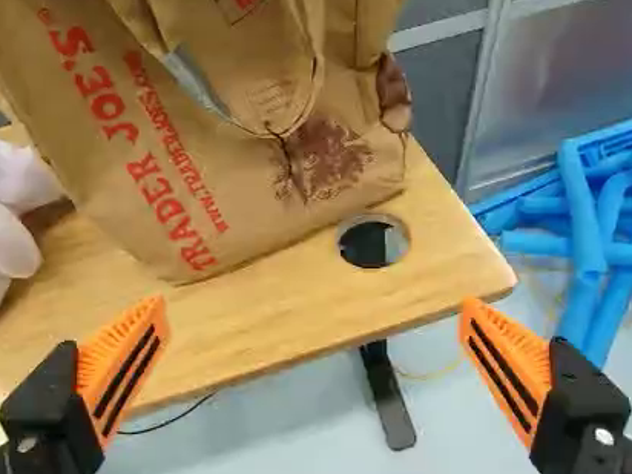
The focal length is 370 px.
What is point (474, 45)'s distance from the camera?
37.54 inches

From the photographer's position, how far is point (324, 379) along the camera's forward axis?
101.6 centimetres

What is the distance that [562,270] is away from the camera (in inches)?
45.60

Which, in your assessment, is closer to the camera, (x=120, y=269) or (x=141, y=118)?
(x=141, y=118)

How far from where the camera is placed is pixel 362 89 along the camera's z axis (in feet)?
1.254

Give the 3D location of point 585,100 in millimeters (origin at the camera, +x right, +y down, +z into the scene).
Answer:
(907, -460, 1205)

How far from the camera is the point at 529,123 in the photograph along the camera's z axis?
3.996 ft

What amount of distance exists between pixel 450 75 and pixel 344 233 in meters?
0.812

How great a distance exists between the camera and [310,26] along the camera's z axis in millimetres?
291

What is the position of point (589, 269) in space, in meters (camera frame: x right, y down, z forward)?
(0.632, 0.075, 0.838)

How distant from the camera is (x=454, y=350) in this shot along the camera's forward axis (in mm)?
1034

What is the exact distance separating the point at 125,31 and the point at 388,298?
310mm

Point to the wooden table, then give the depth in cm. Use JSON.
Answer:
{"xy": [319, 290], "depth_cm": 36.5}

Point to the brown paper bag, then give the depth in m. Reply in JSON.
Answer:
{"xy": [197, 75], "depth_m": 0.275}

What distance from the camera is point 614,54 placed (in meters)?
1.097

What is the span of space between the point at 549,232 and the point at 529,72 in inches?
19.40

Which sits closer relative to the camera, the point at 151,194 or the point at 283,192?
the point at 151,194

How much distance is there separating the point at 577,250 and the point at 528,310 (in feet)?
0.823

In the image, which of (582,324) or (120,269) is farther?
(582,324)
